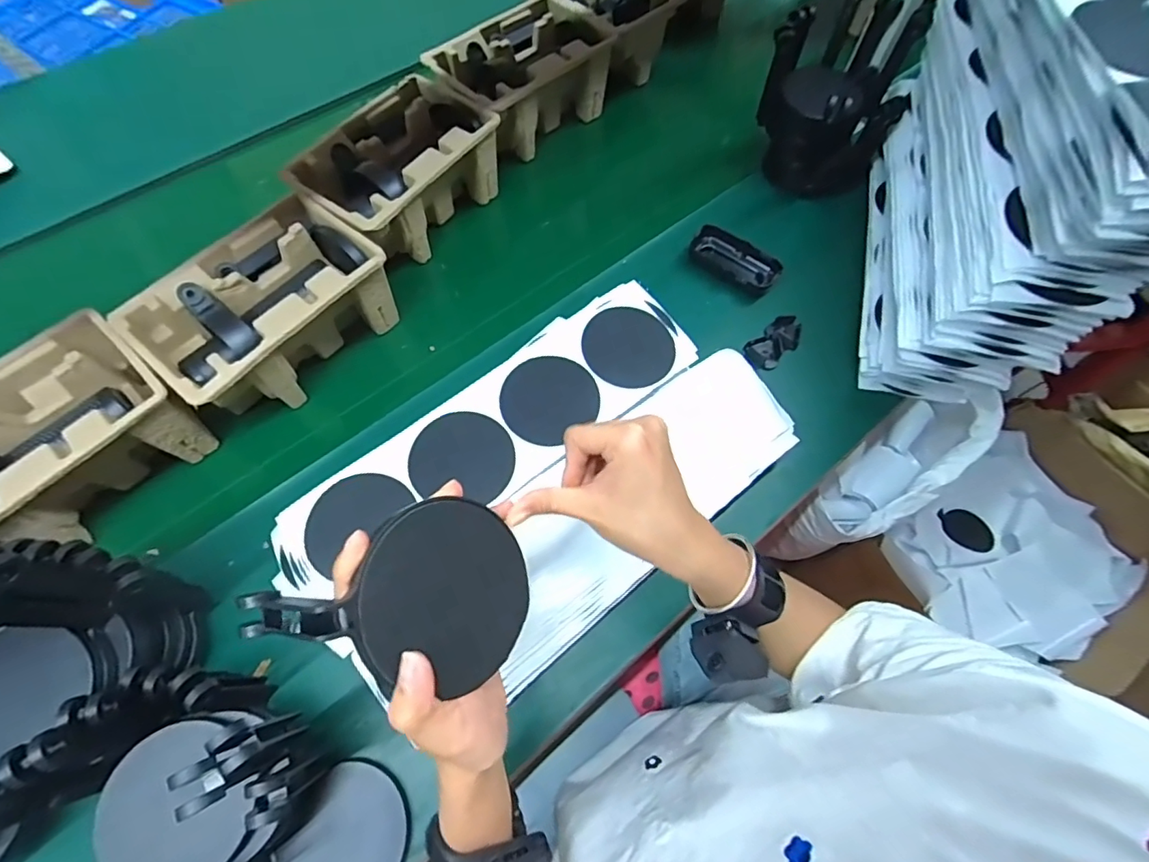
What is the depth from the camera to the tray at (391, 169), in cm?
64.2
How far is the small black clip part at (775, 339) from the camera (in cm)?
59.1
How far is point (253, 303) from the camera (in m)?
0.492
